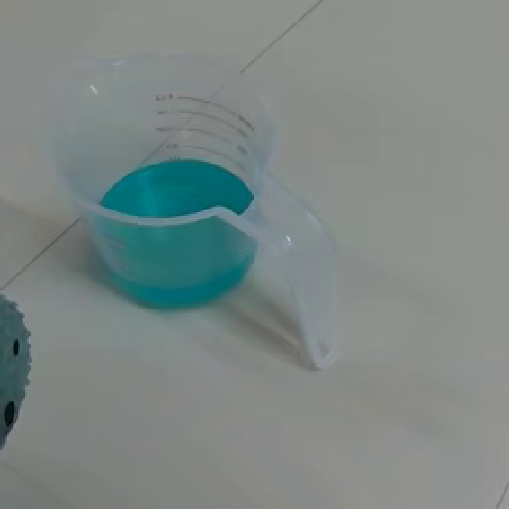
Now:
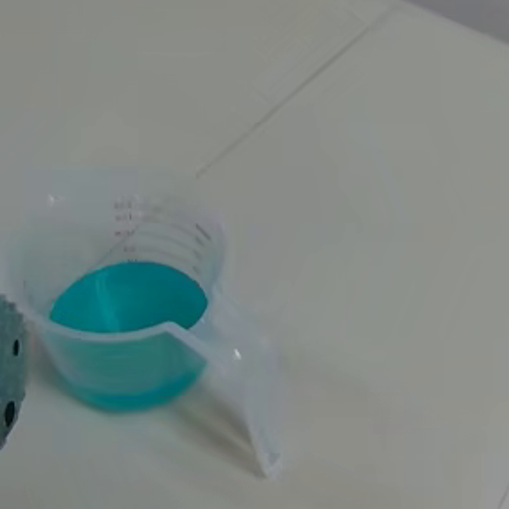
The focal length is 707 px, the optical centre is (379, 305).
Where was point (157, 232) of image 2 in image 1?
[200, 126]
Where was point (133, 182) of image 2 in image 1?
[175, 72]
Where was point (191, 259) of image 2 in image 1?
[235, 154]
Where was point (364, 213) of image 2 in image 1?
[406, 113]
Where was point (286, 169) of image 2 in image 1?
[325, 71]
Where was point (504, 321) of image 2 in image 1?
out of view
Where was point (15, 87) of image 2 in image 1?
out of view
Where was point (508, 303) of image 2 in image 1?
out of view
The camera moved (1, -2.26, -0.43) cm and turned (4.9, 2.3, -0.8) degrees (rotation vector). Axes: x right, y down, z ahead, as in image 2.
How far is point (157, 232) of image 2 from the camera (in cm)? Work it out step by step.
Same point in image 1: (200, 126)
Lens distortion: small
Without the rotation = (200, 126) rotated by (-4.9, -2.3, 0.8) degrees = (175, 185)
Shift in y = 185 - 232 = -47 px
Pixels from centre = 185 - 305 = -120 px
Depth = (focal length * move down - pixels from centre * move ahead) / shift = (707 * (-2.26) - (-120) * (-0.43)) / (-47) = (-1597.82 - 51.6) / (-47) = -1649.42 / (-47) = 35.1 cm
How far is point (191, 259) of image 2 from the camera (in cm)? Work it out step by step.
Same point in image 1: (235, 154)
Lens distortion: small
Without the rotation = (235, 154) rotated by (-4.9, -2.3, 0.8) degrees = (209, 213)
Shift in y = 213 - 259 = -46 px
Pixels from centre = 213 - 305 = -92 px
Depth = (focal length * move down - pixels from centre * move ahead) / shift = (707 * (-2.26) - (-92) * (-0.43)) / (-46) = (-1597.82 - 39.56) / (-46) = -1637.38 / (-46) = 35.6 cm
